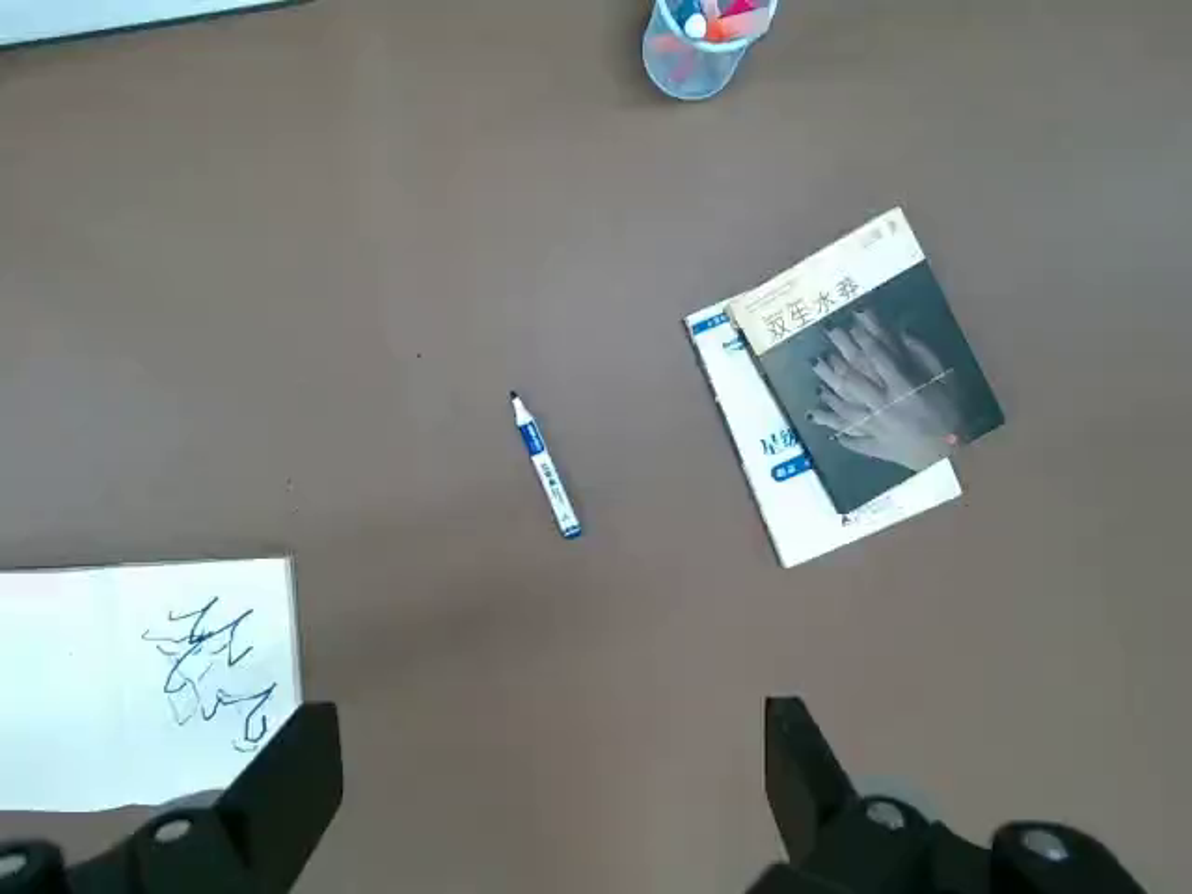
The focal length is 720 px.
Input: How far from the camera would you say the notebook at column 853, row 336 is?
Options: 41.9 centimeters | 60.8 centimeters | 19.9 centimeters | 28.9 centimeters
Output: 60.8 centimeters
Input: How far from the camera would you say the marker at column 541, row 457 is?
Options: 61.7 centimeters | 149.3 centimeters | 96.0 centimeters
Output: 61.7 centimeters
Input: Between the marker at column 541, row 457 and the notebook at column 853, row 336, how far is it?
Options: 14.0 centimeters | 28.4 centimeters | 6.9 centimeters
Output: 28.4 centimeters
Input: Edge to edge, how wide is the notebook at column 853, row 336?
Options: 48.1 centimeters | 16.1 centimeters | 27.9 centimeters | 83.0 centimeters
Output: 16.1 centimeters
